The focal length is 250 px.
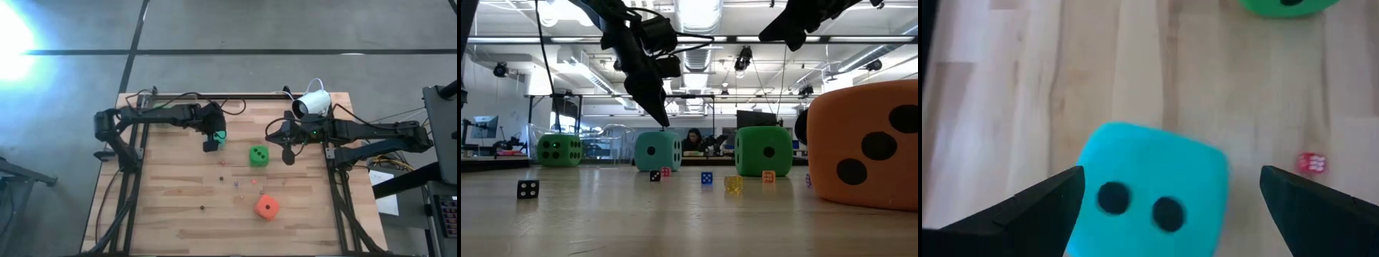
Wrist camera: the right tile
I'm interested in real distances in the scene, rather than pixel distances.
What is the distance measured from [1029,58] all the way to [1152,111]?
4.91 inches

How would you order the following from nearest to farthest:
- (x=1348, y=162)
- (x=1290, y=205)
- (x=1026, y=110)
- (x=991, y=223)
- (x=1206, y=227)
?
1. (x=991, y=223)
2. (x=1290, y=205)
3. (x=1206, y=227)
4. (x=1348, y=162)
5. (x=1026, y=110)

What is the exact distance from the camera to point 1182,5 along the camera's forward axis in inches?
8.72

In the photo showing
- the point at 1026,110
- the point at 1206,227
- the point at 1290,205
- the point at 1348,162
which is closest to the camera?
the point at 1290,205

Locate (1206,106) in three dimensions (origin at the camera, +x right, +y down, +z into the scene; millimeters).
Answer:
(47, -19, 205)

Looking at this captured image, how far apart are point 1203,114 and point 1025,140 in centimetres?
15.5

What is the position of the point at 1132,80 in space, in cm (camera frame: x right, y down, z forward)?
(-1.5, -4.1, 21.5)

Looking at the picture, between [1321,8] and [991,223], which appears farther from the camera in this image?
[1321,8]

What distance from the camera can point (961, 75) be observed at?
0.762 ft

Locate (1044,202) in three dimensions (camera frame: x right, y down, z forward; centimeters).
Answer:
(-3.2, 2.2, 7.3)

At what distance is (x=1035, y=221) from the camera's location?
6.9 centimetres

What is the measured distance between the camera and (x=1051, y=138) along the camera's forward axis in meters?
0.21

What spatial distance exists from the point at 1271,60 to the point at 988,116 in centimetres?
25.2

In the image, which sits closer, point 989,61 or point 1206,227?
point 1206,227

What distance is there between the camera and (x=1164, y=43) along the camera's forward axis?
0.714 ft

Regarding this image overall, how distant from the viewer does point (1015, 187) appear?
0.21m

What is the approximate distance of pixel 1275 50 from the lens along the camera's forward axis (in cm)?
20.7

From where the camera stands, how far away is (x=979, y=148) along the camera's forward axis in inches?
8.62

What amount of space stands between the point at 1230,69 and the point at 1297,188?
14.4 centimetres

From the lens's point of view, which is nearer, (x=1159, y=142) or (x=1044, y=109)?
(x=1159, y=142)

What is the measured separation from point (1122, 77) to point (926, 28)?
0.20 m

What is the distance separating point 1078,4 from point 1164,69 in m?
0.10

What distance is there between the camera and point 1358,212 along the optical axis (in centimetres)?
6.5
